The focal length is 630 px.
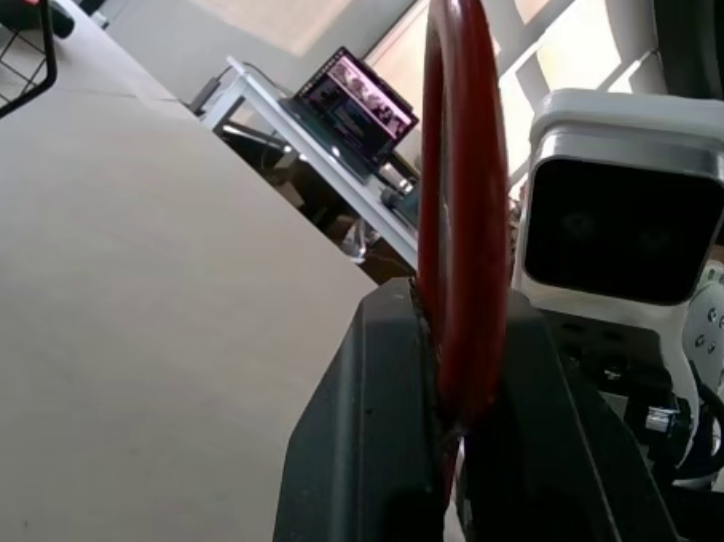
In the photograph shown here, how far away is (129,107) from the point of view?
52.5 centimetres

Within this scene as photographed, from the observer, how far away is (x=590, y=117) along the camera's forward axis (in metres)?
0.148

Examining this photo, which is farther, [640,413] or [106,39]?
[106,39]

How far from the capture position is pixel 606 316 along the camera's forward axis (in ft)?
0.552

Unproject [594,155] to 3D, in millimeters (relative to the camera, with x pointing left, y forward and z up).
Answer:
(-51, 136, 25)

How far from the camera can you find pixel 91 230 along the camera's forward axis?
1.083ft

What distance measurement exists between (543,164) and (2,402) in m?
0.186

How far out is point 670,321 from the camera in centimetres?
16.9

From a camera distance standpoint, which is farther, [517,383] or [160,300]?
[160,300]

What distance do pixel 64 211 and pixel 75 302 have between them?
2.79 inches

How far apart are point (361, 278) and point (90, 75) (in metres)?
0.307

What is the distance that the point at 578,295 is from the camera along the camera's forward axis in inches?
6.60

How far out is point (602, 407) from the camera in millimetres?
66

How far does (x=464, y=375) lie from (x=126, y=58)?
0.658 metres

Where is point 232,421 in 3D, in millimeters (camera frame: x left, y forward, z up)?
(59, 293, -69)

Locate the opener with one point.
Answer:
[461, 188]

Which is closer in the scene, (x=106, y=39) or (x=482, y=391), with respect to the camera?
(x=482, y=391)

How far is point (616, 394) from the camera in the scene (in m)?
0.150
